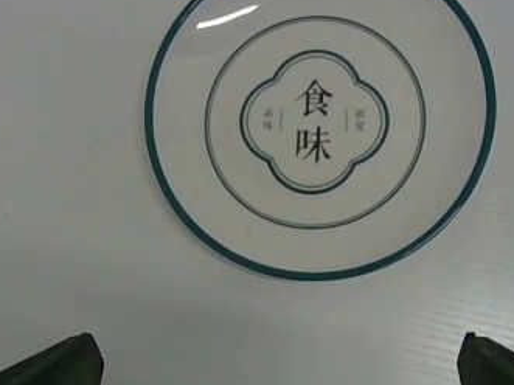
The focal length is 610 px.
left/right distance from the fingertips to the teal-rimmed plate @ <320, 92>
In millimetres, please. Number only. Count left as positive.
-18

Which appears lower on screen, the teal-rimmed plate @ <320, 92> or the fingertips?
the fingertips

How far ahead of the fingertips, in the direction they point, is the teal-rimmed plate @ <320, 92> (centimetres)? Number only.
20.5

